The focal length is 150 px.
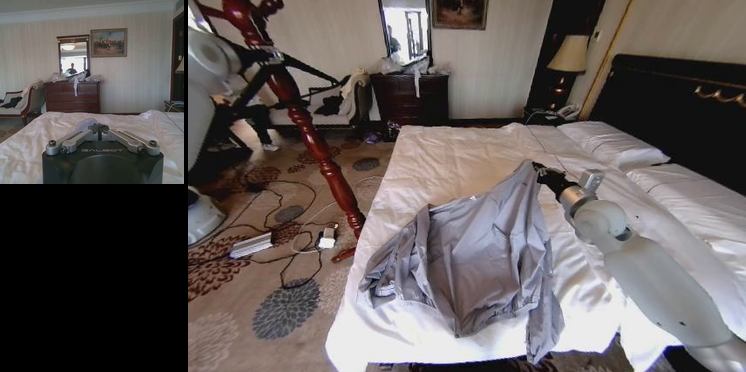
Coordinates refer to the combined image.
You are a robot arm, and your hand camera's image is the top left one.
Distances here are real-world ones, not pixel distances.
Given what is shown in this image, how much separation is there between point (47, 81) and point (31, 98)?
543mm

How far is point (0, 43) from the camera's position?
365.4cm

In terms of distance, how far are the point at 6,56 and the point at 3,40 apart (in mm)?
389

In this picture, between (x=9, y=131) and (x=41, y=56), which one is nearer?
(x=9, y=131)

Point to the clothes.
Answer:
(85, 123)

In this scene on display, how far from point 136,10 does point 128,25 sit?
362 mm

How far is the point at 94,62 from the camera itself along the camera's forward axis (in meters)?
3.496

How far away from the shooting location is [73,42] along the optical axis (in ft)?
11.247

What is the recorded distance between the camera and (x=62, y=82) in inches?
122.70

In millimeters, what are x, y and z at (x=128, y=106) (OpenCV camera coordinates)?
(860, 339, 3550)

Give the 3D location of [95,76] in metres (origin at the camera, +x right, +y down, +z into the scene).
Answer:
(0.066, -0.316, 3.144)

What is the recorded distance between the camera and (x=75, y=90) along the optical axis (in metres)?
3.062

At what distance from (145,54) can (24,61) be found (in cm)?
287.9

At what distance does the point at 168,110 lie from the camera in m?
2.033

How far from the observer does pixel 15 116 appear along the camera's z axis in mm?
3033

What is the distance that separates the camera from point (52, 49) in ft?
11.651

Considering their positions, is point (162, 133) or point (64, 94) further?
point (64, 94)

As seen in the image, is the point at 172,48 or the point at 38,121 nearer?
the point at 38,121
